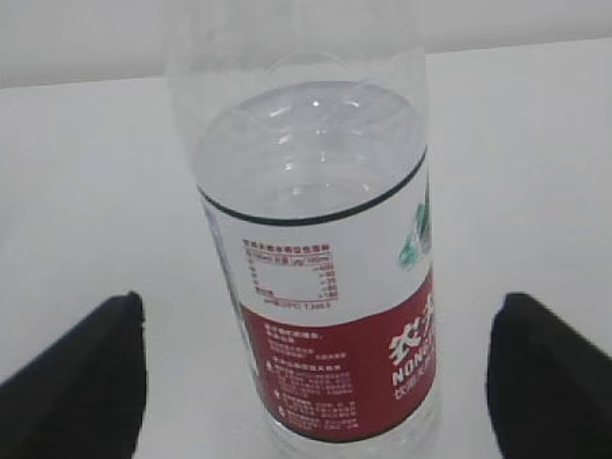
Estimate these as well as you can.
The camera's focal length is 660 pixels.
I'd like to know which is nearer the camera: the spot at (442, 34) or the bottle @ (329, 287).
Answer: The nearer one is the bottle @ (329, 287).
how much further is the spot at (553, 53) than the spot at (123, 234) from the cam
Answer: I'd say 81mm.
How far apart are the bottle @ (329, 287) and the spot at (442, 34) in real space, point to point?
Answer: That's roughly 342mm.
